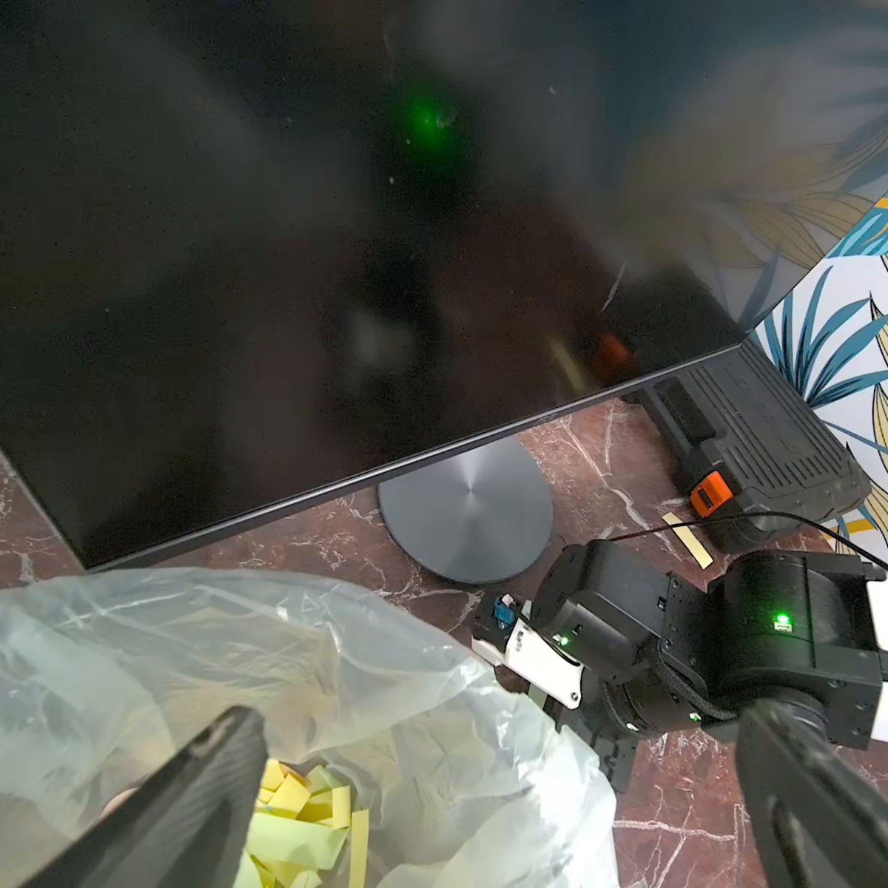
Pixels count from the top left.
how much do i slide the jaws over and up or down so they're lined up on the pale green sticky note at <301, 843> You'd go 4.7 inches to the left and 9.7 inches down.
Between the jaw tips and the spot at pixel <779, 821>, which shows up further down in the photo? The spot at pixel <779, 821> is further down in the photo.
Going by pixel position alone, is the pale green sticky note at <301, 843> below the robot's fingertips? Yes.
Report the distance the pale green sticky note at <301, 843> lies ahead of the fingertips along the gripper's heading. Estimated 4.0 inches.
